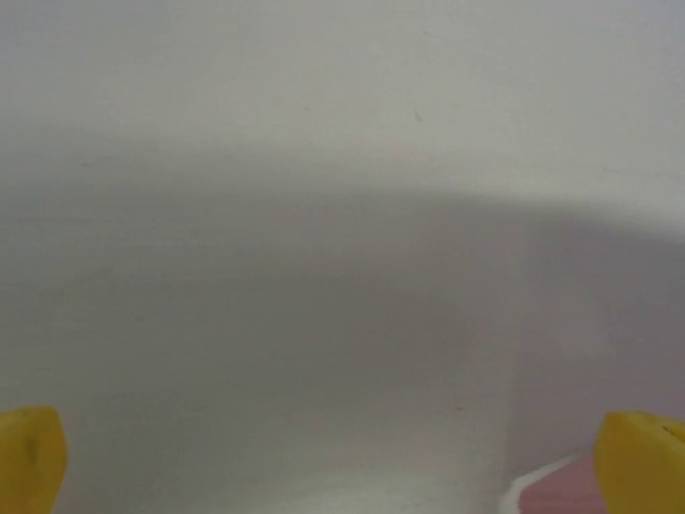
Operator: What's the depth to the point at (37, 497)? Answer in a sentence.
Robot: By my estimate, the point at (37, 497) is 8.7 cm from the camera.
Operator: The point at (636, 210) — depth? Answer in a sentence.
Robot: The point at (636, 210) lies at roughly 21.2 cm from the camera.
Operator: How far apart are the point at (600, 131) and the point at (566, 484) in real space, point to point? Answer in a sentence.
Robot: Going straight from the point at (600, 131) to the point at (566, 484) covers 13.5 cm.
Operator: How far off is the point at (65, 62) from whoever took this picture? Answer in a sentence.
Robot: The camera sees the point at (65, 62) at a depth of 13.1 cm.
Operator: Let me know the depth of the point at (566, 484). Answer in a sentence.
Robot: The z-distance from the camera to the point at (566, 484) is 16.4 cm.
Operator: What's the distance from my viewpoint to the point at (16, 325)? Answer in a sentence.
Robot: Relative to the camera, the point at (16, 325) sits at a depth of 11.3 cm.
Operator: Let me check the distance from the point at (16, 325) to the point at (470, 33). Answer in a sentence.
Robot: The actual distance between the point at (16, 325) and the point at (470, 33) is close to 17.7 cm.
